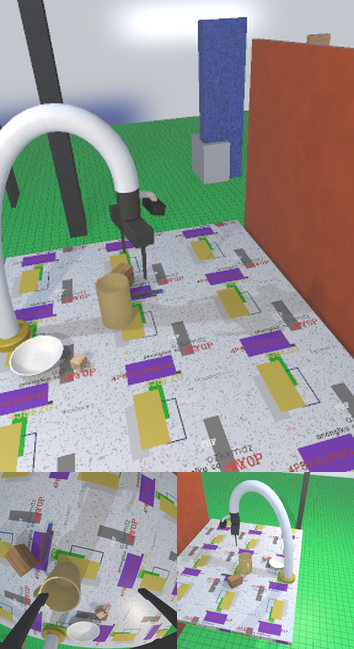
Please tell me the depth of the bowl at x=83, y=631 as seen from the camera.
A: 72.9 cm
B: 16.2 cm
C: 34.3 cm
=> C
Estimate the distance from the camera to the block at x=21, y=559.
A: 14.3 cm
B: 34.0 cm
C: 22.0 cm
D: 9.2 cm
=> C
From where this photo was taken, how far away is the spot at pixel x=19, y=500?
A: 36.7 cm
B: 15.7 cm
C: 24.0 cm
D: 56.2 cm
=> C
